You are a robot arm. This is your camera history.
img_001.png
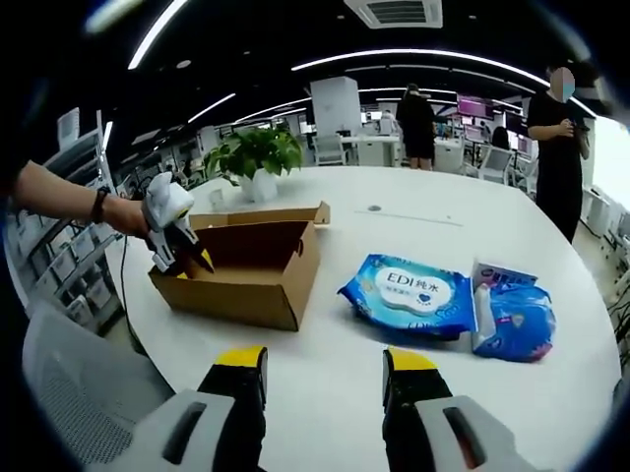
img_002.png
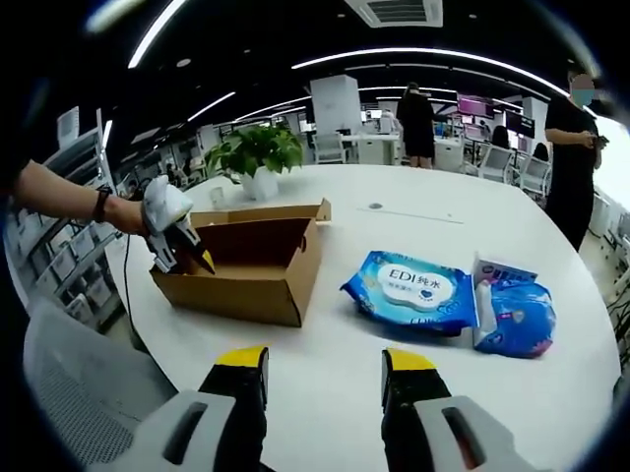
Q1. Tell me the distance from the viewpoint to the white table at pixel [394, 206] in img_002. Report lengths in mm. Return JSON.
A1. {"result_mm": 560}

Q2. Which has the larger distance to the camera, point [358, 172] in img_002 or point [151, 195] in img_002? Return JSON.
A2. {"result": "point [358, 172] in img_002"}

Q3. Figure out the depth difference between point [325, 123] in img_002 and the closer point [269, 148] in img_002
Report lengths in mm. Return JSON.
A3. {"result_mm": 4079}

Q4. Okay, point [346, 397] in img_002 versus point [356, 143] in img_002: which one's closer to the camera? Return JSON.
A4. {"result": "point [346, 397] in img_002"}

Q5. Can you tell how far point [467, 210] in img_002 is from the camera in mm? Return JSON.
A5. {"result_mm": 502}

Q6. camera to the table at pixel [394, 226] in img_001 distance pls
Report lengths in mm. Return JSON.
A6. {"result_mm": 476}

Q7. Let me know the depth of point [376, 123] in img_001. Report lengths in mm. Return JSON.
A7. {"result_mm": 4634}

